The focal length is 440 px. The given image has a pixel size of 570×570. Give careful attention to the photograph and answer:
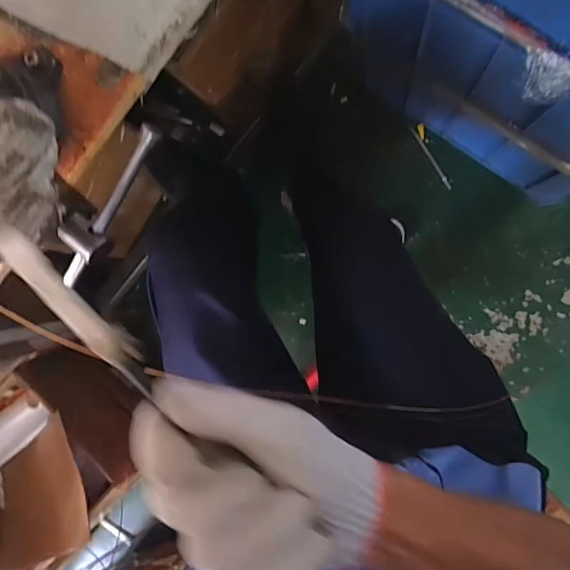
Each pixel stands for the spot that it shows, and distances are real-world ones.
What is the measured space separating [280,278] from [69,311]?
0.869m

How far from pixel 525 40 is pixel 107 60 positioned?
489mm

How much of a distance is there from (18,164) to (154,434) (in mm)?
163

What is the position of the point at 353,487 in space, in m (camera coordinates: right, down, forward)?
(0.038, 0.112, 0.241)

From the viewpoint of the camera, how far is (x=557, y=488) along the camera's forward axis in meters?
0.973

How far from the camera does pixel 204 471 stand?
210mm

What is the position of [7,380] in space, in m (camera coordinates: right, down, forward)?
(-0.548, 0.189, 0.860)

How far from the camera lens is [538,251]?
0.989 m

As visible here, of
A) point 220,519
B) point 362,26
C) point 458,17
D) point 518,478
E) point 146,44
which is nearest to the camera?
point 220,519

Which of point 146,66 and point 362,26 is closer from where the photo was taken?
point 146,66

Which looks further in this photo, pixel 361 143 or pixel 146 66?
pixel 361 143

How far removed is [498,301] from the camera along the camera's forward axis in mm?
1011

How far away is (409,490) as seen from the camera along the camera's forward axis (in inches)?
10.24

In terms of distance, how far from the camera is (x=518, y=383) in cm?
101.0

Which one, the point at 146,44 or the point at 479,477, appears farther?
the point at 479,477

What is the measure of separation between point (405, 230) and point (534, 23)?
0.534 meters

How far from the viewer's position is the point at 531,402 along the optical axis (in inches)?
39.37

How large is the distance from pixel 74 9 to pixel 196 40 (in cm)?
47.6

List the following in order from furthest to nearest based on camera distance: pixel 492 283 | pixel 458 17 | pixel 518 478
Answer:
pixel 492 283 > pixel 458 17 > pixel 518 478

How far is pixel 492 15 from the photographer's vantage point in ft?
1.755

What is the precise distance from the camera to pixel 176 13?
33.6 centimetres

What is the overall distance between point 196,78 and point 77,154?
0.560 m

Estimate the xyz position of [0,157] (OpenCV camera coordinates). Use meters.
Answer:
(-0.152, -0.068, 0.233)
